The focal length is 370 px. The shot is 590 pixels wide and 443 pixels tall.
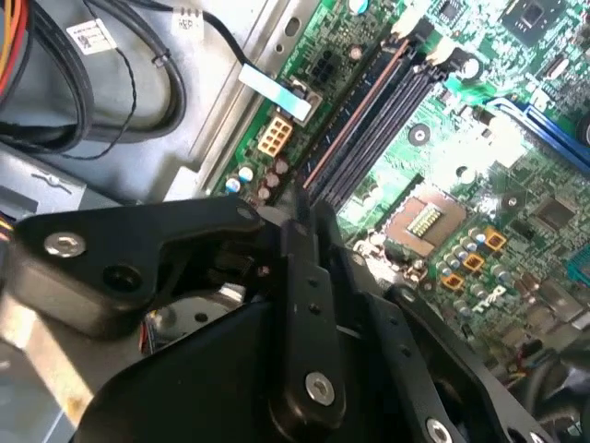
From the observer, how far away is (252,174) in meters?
0.195

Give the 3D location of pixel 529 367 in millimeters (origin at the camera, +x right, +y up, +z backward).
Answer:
(156, -98, -240)

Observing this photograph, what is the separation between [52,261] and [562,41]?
22.7 cm

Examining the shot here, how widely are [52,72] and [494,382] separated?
0.232 meters

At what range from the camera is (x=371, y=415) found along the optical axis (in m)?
0.069

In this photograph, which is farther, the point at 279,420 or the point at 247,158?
the point at 247,158

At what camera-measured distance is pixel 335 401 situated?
0.203ft

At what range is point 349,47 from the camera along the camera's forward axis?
17.2 cm

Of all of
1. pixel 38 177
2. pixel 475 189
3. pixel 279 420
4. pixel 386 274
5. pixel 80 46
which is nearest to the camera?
pixel 279 420

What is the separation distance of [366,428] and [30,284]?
65mm

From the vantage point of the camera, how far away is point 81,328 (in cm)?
6.5

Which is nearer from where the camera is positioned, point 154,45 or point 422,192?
point 154,45

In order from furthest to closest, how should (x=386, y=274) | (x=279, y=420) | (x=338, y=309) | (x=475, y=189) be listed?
(x=386, y=274), (x=475, y=189), (x=338, y=309), (x=279, y=420)

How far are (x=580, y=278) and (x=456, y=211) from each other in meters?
0.103

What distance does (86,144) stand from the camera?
20.5 centimetres

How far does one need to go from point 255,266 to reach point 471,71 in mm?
152

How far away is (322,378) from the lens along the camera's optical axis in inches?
2.55

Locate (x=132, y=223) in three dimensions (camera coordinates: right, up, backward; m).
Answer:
(-0.036, -0.001, -0.082)

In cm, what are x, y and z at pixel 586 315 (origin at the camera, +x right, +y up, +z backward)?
(17.5, -5.6, -21.5)

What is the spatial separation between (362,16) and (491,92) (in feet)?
0.257

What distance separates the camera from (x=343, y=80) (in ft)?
0.592

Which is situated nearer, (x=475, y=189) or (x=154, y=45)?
(x=154, y=45)

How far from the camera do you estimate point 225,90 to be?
19.6 cm
